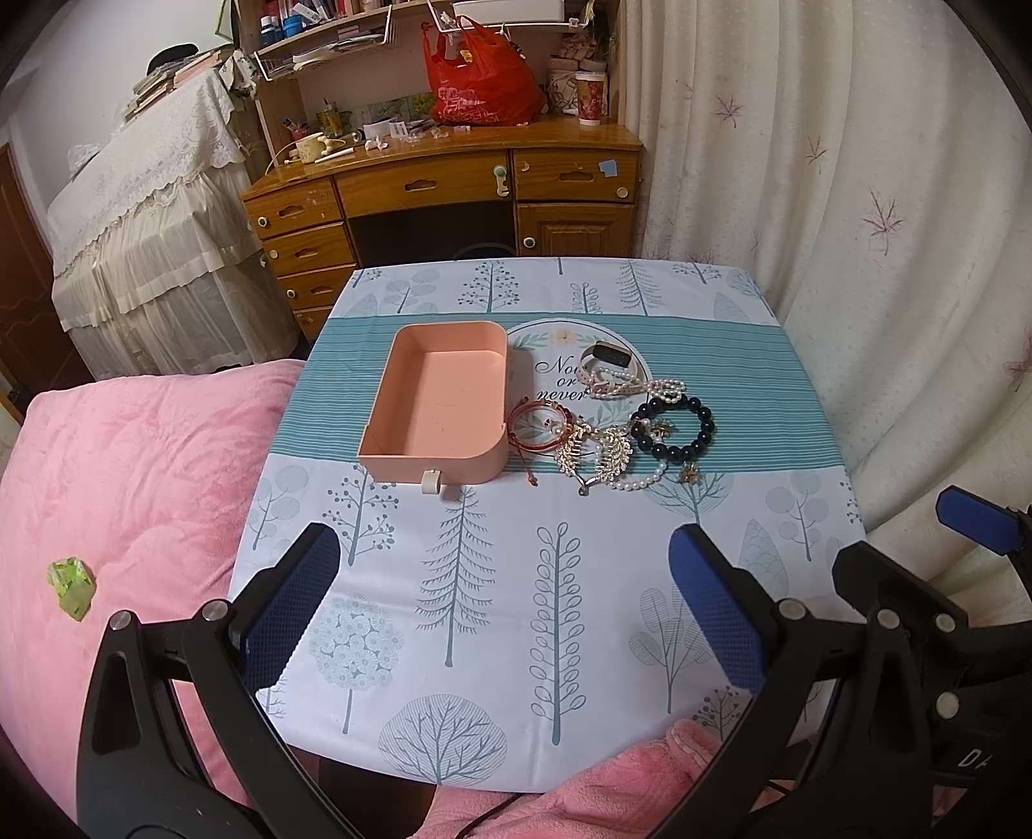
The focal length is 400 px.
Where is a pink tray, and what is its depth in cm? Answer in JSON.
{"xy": [446, 407], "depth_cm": 42.7}
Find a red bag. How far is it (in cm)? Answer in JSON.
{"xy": [481, 84], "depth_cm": 82.8}
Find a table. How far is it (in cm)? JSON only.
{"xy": [742, 517], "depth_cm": 32.2}
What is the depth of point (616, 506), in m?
0.344
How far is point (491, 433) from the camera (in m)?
0.401
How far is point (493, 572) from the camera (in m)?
0.317
